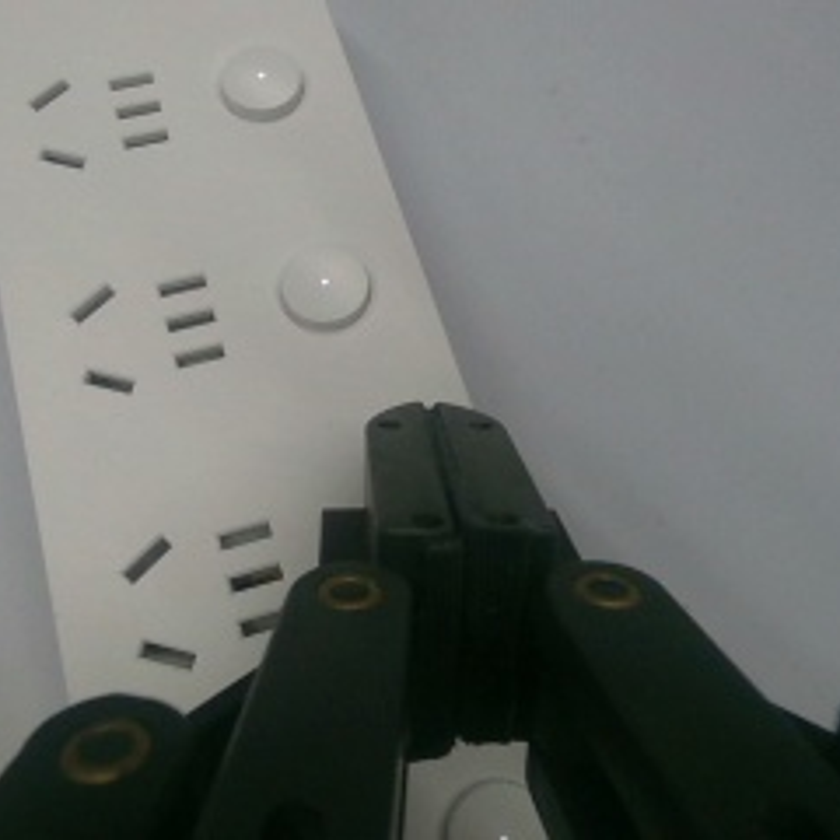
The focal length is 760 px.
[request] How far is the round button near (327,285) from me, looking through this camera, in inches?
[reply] 4.8 inches.
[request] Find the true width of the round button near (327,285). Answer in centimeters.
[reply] Close to 1.4 centimeters.
